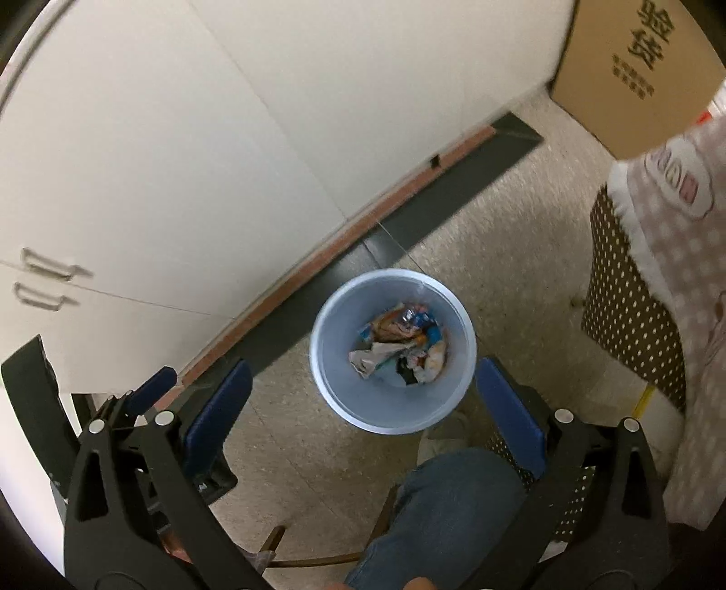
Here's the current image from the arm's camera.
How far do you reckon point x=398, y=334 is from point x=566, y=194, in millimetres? 625 millimetres
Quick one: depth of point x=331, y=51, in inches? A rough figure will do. 11 inches
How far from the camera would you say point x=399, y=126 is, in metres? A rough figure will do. 0.48 metres
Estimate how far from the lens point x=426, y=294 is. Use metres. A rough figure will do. 0.46 metres
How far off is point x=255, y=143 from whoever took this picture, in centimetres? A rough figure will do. 33 centimetres
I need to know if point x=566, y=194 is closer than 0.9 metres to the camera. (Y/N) Y
